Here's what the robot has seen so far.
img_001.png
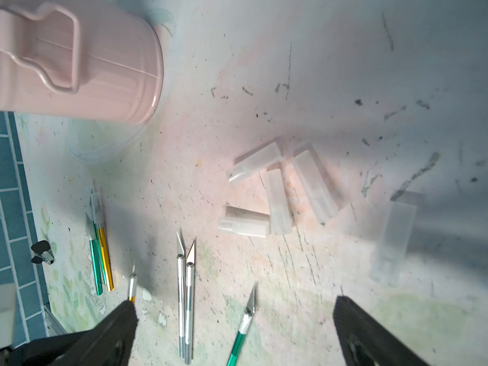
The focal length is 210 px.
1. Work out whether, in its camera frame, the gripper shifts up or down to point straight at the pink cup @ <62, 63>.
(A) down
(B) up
(B) up
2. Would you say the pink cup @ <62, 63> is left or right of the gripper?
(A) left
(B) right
(A) left
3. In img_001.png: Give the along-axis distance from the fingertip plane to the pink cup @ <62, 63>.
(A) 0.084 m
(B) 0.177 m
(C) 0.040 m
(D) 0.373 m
(A) 0.084 m
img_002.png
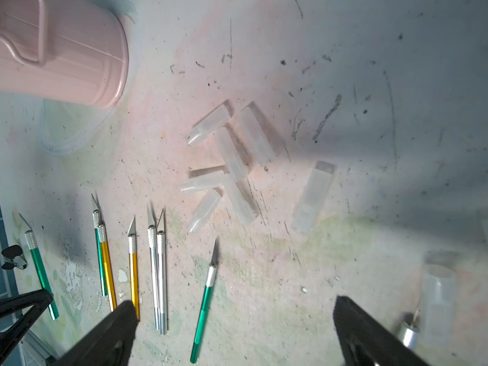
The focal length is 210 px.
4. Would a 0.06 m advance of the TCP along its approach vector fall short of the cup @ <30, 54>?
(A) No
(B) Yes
(B) Yes
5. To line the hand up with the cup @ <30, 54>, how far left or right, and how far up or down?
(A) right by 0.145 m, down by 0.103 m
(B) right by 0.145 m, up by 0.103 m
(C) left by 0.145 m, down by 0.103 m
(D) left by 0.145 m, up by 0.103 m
(D) left by 0.145 m, up by 0.103 m
